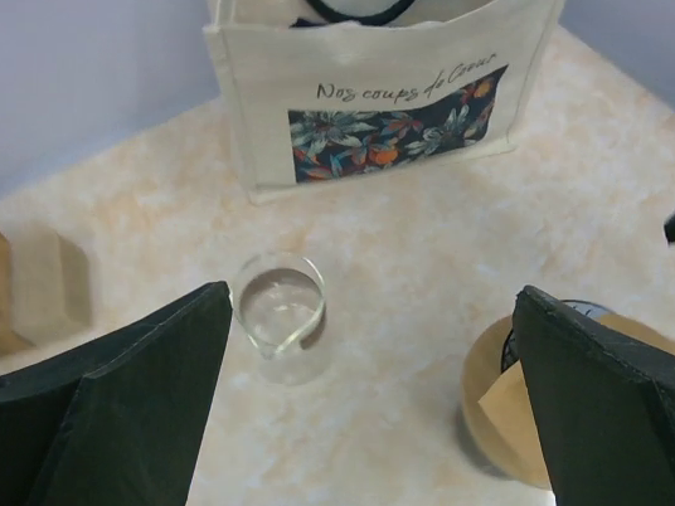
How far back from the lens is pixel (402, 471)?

About 17.6 in

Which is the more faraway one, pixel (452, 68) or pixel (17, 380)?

Pixel (452, 68)

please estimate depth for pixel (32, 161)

About 23.2 in

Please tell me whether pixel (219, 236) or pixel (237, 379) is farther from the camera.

Pixel (219, 236)

